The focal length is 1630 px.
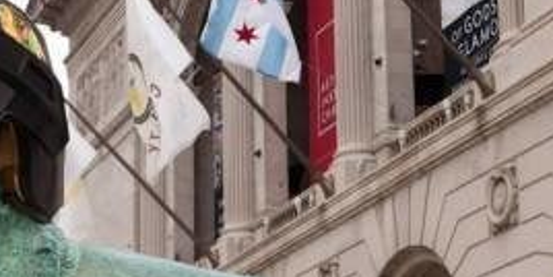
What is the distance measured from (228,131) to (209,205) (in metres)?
4.80

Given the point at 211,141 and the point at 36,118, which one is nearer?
the point at 36,118

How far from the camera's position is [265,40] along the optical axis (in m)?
26.7

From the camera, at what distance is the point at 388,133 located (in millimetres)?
30670

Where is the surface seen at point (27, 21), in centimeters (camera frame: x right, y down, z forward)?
(-92, -43, 597)

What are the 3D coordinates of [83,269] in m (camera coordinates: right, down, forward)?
(-0.68, 0.46, 5.73)

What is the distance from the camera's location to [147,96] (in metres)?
30.4

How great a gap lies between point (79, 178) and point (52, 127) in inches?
991

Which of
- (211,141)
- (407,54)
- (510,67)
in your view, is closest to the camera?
(510,67)

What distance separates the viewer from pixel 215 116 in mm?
40495

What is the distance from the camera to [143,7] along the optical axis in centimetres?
2968

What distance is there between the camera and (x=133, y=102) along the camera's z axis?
103 feet

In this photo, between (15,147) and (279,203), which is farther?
(279,203)

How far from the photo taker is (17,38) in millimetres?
5761

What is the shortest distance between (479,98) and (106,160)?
23.5 metres

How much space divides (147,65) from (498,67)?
696cm

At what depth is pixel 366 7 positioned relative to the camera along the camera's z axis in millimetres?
32071

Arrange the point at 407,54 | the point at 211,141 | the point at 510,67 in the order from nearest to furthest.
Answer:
the point at 510,67
the point at 407,54
the point at 211,141

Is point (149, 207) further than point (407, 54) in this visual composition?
Yes

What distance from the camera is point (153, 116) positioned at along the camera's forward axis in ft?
98.9

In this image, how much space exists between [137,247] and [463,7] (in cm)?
1812

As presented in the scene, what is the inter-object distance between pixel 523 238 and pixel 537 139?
4.95 feet

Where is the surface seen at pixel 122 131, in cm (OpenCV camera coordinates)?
(-447, -21, 4712)
